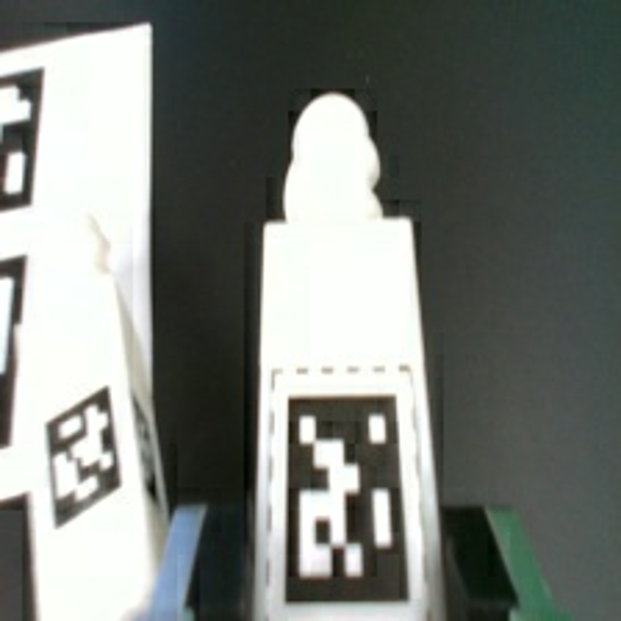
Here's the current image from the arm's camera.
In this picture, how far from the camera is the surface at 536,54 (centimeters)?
22.6 cm
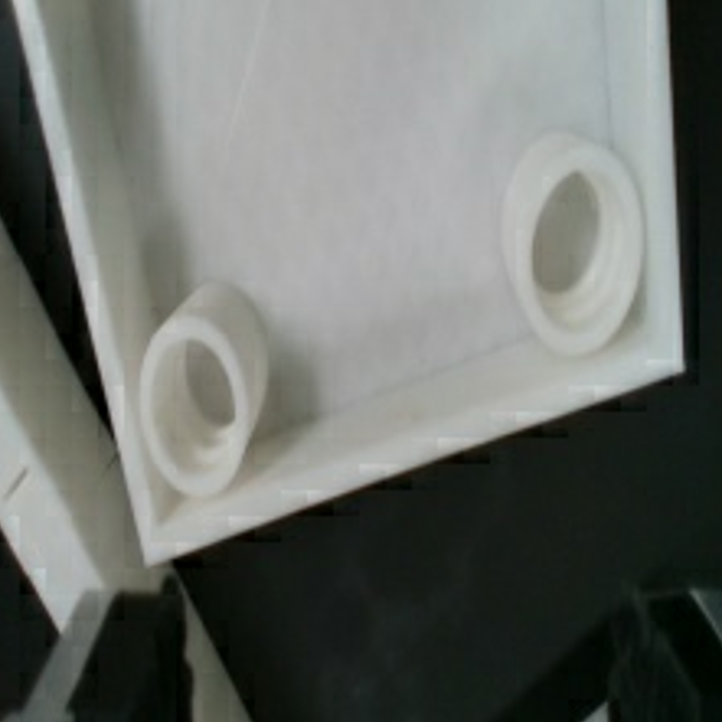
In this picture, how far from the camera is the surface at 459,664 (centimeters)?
19.7 cm
